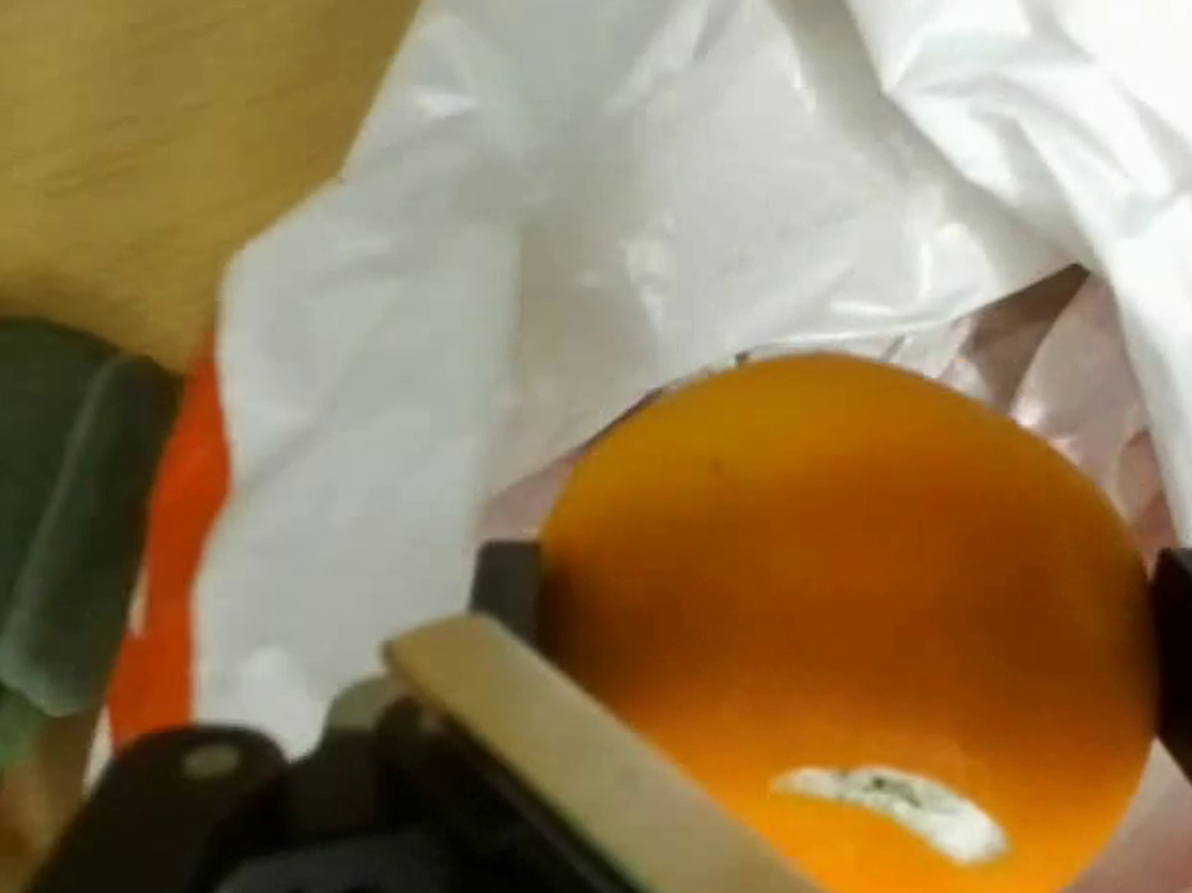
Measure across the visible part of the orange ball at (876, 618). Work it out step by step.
True size ~ 6.6 cm
Endpoints: (637, 416), (1117, 822)
Size in the image = sqrt((1117 - 637)**2 + (822 - 416)**2) = 629 px
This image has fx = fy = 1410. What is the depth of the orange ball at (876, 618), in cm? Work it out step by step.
Distance = focal length * true size / size in the image = 1410 * 6.6 / 629 = 14.8 cm
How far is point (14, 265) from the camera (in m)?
0.331
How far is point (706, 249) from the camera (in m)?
0.315
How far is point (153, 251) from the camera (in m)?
0.335
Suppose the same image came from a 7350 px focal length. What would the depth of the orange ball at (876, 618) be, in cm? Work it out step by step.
Distance = focal length * true size / size in the image = 7350 * 6.6 / 629 = 77.1 cm
